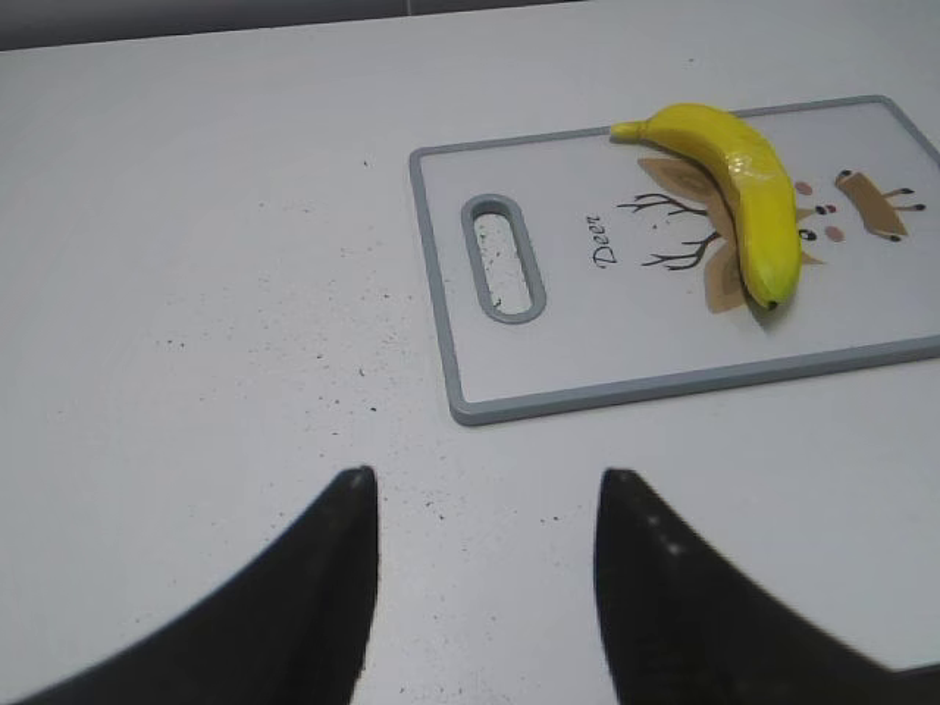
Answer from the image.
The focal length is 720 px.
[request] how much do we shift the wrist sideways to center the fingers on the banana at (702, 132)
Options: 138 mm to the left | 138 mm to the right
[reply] 138 mm to the right
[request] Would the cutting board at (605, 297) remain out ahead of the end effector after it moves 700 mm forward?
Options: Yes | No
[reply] No
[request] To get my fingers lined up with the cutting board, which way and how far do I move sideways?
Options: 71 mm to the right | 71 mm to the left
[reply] 71 mm to the right
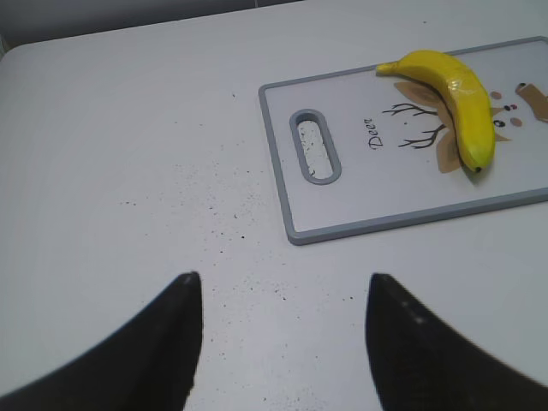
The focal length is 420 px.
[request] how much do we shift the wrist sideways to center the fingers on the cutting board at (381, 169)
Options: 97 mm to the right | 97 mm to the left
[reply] 97 mm to the right
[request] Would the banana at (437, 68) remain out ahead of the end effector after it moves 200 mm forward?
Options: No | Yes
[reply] Yes
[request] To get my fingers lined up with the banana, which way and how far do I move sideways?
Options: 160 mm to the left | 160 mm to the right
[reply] 160 mm to the right
